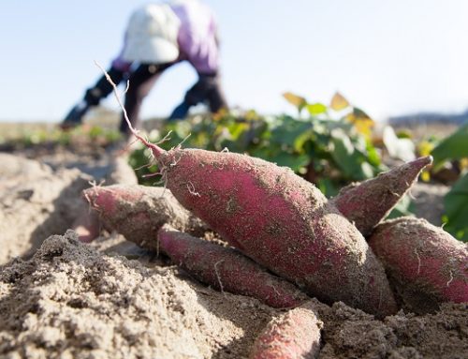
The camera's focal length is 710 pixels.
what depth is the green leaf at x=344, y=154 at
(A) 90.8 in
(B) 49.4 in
B

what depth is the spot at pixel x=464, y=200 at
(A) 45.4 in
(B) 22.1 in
A

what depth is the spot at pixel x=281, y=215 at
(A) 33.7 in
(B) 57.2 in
A

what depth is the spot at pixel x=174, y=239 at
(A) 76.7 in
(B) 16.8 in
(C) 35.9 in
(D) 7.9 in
C

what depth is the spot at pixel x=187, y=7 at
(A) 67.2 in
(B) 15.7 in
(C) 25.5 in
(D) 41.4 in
A

